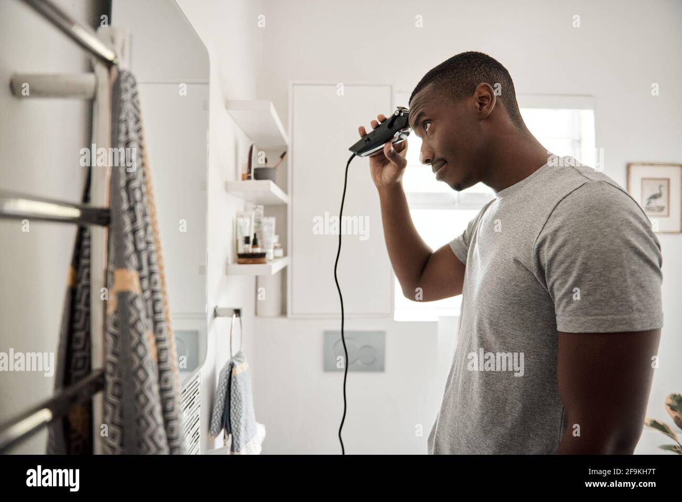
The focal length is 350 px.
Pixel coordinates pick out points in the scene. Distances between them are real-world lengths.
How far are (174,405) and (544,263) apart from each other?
1.57 ft

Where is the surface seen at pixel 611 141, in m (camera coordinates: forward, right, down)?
(1.62, 1.25, -0.50)

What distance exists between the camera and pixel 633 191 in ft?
5.30

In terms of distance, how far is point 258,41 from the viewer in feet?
4.89

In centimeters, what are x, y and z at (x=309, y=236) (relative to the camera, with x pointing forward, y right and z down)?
(149, -13, -6)

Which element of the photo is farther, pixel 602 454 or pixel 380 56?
pixel 380 56

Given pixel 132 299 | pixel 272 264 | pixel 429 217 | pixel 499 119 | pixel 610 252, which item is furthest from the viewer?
pixel 429 217

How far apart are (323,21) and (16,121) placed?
1.48 meters

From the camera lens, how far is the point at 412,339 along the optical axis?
4.85ft

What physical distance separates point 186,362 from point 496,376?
553mm

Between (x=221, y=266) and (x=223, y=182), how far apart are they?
238 mm

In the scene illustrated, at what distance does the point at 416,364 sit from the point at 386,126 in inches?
41.2

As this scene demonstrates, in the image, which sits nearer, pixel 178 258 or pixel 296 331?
pixel 178 258

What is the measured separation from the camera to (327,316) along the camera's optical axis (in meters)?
1.49

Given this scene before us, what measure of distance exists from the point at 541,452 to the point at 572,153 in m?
1.63

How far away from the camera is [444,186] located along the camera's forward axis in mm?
1644

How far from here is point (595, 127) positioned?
1.61 metres

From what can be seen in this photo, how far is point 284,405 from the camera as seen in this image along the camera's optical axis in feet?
4.83

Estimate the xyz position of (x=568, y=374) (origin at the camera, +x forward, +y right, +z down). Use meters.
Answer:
(0.44, 0.28, 0.15)

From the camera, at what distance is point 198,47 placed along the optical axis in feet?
2.38

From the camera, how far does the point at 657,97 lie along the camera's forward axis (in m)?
1.62

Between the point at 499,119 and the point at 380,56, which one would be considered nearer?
the point at 499,119

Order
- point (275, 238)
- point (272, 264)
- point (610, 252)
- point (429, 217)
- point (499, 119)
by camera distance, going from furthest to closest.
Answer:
point (429, 217)
point (275, 238)
point (272, 264)
point (499, 119)
point (610, 252)
